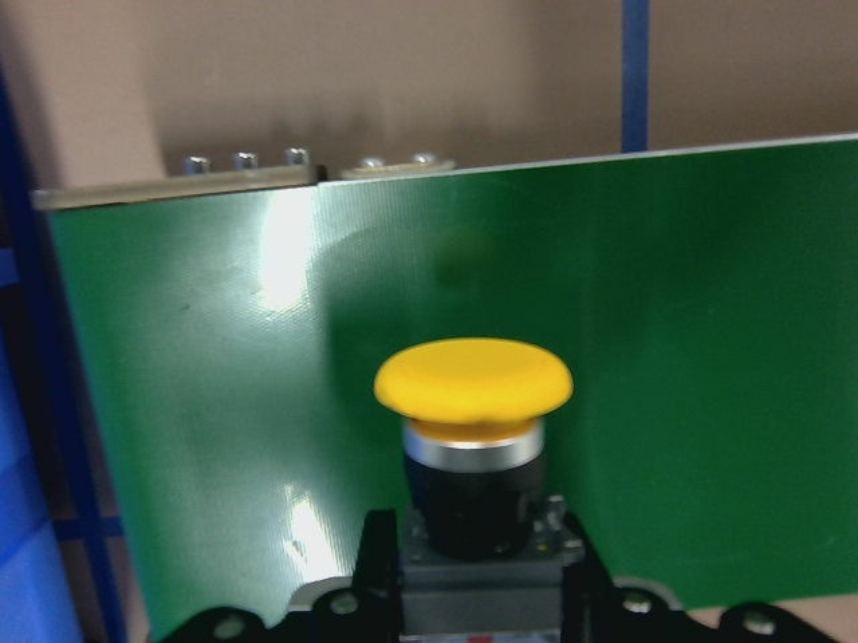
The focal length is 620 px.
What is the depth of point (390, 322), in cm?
18.4
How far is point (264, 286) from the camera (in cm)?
18.0
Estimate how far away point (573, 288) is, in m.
0.183
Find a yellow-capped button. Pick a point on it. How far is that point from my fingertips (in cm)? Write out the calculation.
Where the fingertips would meet: pixel (480, 546), depth: about 16.0 cm
Yellow-capped button: pixel (475, 381), depth: about 13.6 cm
Forward = object depth - fingertip depth = 13.6 - 16.0 = -2.4 cm
Right of the fingertips: about -0.3 cm
Down from the fingertips: about -4.5 cm
Distance = sqrt(forward^2 + right^2 + down^2) = sqrt((-2.4)^2 + (-0.3)^2 + (-4.5)^2) = 5.1 cm
